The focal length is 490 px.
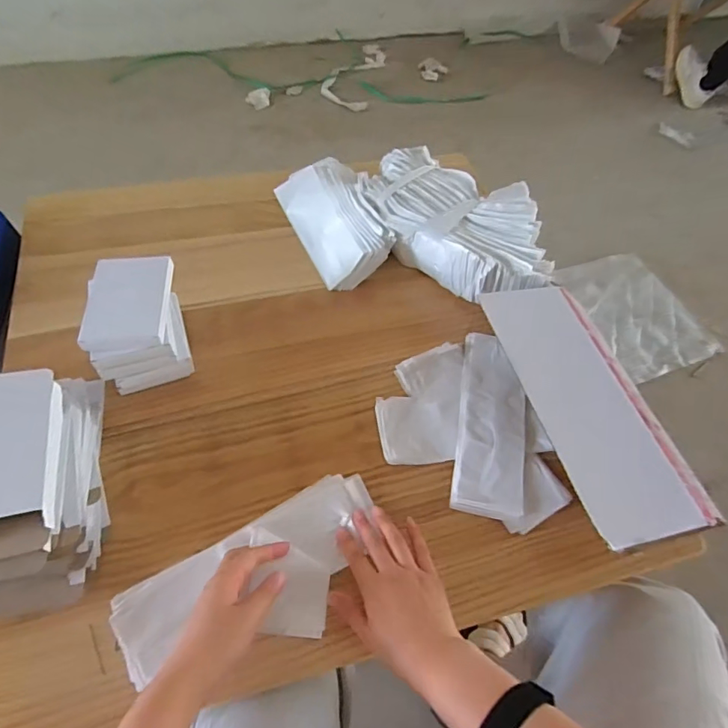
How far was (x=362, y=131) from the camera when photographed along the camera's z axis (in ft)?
6.21

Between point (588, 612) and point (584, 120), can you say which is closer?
point (588, 612)

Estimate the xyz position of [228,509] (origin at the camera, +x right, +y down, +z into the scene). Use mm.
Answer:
(-156, 168, 570)

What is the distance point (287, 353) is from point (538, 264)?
368 mm

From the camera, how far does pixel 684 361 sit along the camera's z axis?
54.09 inches

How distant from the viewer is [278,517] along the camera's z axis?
0.55 meters

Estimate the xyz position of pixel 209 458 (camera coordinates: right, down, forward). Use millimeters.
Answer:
(-187, 115, 598)

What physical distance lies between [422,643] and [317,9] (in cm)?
254.8

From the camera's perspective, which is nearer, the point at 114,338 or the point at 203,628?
the point at 203,628

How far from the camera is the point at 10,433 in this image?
17.98 inches

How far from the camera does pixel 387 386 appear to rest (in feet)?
2.16

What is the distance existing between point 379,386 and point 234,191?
450 millimetres

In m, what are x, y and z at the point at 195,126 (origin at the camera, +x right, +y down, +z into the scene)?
(-0.803, -1.132, 2.358)

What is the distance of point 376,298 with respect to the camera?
0.75 metres

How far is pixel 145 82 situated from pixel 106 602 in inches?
93.40

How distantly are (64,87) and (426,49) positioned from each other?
5.022 feet

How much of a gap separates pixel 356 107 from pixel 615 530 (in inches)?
73.45

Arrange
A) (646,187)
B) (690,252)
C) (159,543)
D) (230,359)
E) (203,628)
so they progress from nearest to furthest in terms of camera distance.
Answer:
(203,628)
(159,543)
(230,359)
(690,252)
(646,187)

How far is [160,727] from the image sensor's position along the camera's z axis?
355 millimetres

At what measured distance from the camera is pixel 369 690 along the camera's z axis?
884 millimetres

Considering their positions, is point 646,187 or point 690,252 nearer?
point 690,252

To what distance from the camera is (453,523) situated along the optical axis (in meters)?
0.56

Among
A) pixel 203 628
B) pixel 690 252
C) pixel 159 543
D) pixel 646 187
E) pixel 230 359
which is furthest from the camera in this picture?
pixel 646 187
